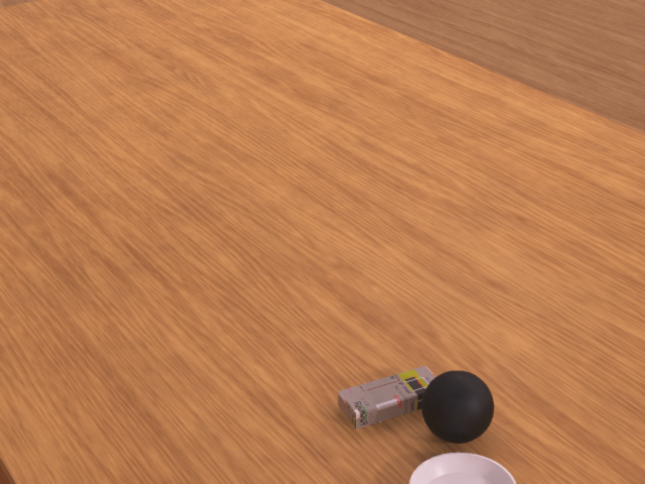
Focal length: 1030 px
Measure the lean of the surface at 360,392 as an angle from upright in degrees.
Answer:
around 90°
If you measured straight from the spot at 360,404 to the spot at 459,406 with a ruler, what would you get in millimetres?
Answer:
around 72 mm
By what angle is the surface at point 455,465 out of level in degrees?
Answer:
around 55°
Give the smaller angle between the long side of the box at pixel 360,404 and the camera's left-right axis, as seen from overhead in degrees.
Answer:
around 24°
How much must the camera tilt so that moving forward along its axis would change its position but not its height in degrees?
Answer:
around 30°
